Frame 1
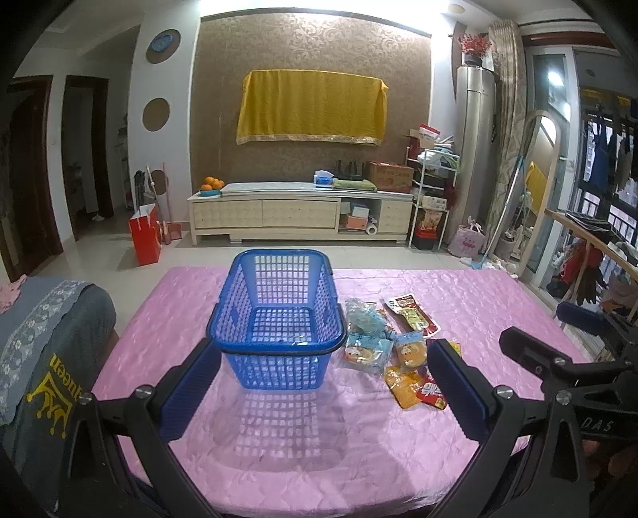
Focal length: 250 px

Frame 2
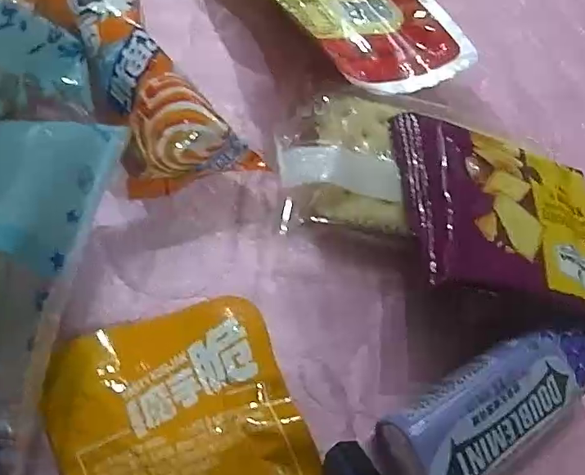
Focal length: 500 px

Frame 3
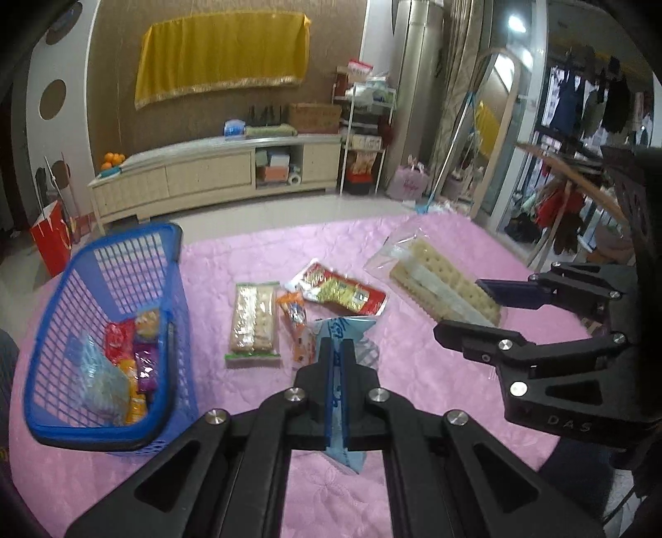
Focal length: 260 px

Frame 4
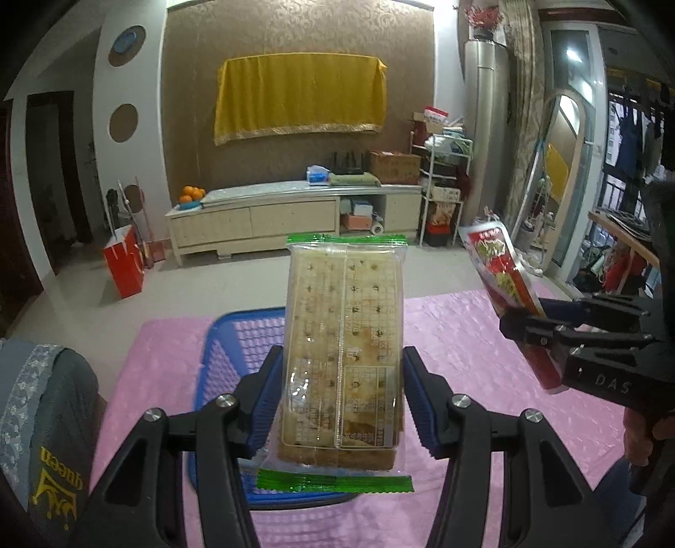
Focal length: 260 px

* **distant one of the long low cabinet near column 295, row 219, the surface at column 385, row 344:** the long low cabinet near column 295, row 219
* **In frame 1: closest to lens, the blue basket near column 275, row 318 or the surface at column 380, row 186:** the blue basket near column 275, row 318
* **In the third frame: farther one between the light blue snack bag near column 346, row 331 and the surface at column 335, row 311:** the surface at column 335, row 311
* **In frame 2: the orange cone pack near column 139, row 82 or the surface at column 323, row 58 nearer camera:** the orange cone pack near column 139, row 82
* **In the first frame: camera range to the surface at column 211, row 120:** 60.9 inches
